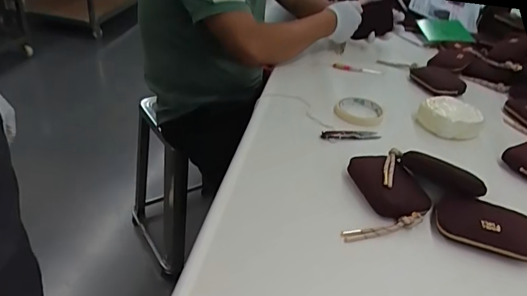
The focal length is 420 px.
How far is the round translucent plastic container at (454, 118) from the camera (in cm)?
75.7
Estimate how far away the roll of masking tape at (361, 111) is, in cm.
78.4
